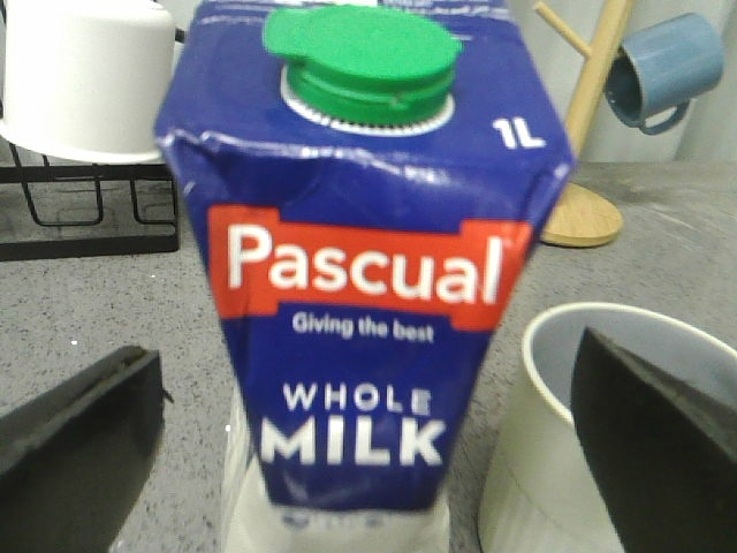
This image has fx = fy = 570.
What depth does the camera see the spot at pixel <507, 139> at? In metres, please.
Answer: Roughly 0.077 metres.
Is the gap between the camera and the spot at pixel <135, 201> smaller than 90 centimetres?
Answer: Yes.
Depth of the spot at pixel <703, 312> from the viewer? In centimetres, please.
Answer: Depth: 43.5 centimetres.
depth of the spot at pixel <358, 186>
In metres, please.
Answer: 0.076 metres or so.
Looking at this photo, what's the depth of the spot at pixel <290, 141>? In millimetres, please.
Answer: Estimated at 76 millimetres.
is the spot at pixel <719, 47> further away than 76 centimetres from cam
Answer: No.
